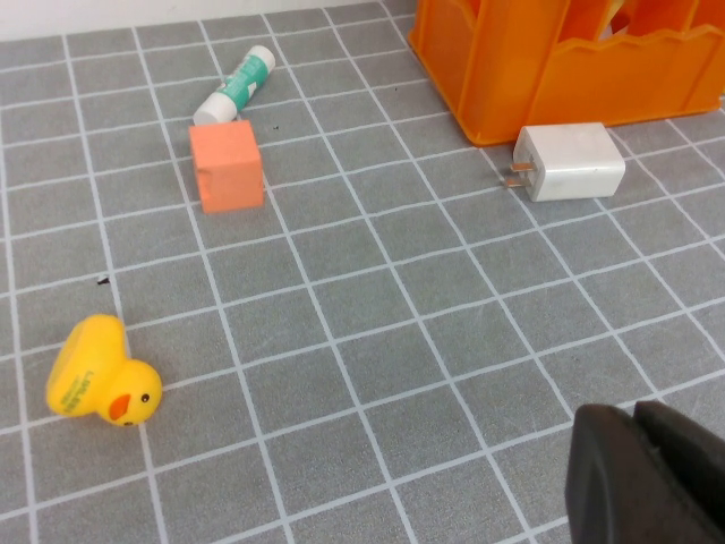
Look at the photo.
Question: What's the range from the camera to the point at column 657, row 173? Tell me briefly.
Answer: Depth: 46.3 centimeters.

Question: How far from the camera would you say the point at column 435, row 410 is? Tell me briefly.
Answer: The depth is 33.4 centimeters.

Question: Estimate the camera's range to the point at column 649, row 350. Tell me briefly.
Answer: That's 36.7 centimeters.

